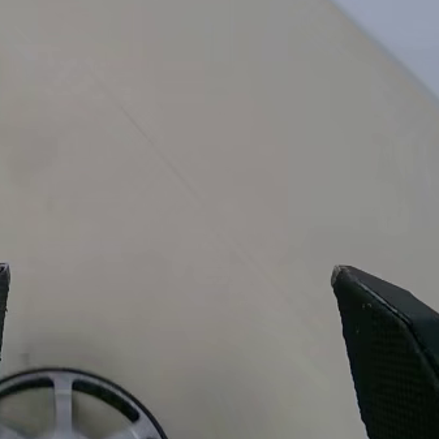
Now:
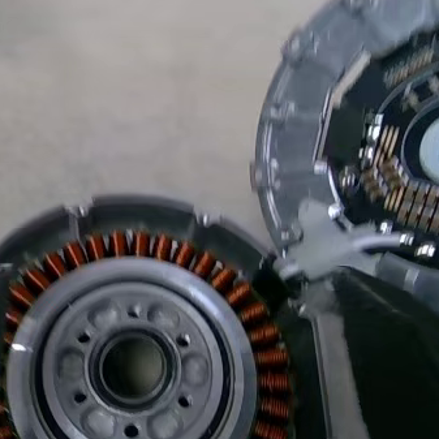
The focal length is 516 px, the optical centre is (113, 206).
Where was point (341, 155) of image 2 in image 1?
moved
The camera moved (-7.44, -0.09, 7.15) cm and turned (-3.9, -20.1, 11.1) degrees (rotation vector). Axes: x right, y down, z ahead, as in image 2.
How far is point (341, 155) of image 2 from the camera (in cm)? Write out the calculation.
Match in image 1: it moved, so can't triangulate
Estimated depth ≈ 11.4 cm
